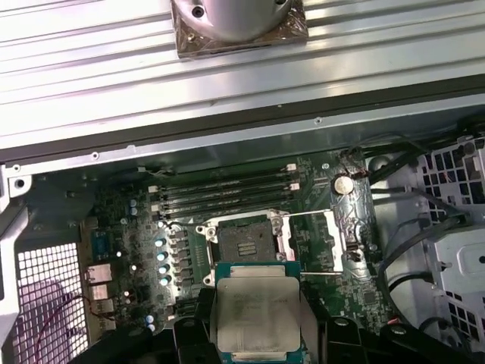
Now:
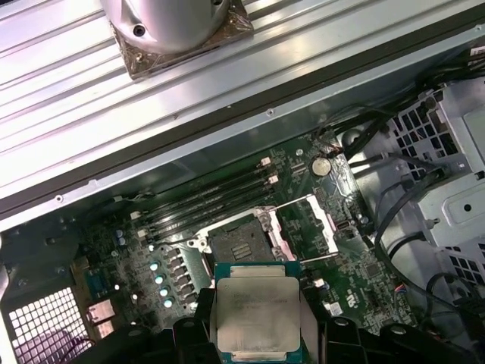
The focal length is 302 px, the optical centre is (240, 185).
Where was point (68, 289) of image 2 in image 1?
[74, 244]
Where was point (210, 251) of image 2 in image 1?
[216, 241]
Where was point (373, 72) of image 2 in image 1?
[428, 105]
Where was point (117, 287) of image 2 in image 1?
[119, 254]
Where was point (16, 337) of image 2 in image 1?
[20, 278]
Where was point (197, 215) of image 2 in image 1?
[212, 204]
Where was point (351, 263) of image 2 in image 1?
[350, 286]
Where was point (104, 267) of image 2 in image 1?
[111, 232]
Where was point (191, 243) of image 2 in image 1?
[199, 229]
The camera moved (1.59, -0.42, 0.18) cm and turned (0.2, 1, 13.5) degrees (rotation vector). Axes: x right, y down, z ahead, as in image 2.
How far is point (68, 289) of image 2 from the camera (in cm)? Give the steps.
Same point in image 1: (74, 244)
Lens distortion: small
Without the rotation = (74, 244) rotated by (-0.2, -1, -13.5) degrees = (86, 284)
Parallax in x = 86 − 68 = 18 px
Pixels from centre = 86 − 240 = -154 px
Depth = (focal length × move right − pixels from centre × move ahead) ÷ parallax = (302 × 1.59 − (-154) × 0.18) ÷ 18 = (480.18 − (-27.72)) ÷ 18 = 507.9 ÷ 18 = 28.2 cm
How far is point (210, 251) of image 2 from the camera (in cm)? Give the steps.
Same point in image 1: (216, 241)
Lens distortion: small
Without the rotation = (216, 241) rotated by (-0.2, -1, -13.5) degrees = (225, 247)
Parallax in x = 225 − 210 = 15 px
Pixels from centre = 225 − 240 = -15 px
Depth = (focal length × move right − pixels from centre × move ahead) ÷ parallax = (302 × 1.59 − (-15) × 0.18) ÷ 15 = (480.18 − (-2.7)) ÷ 15 = 482.88 ÷ 15 = 32.2 cm
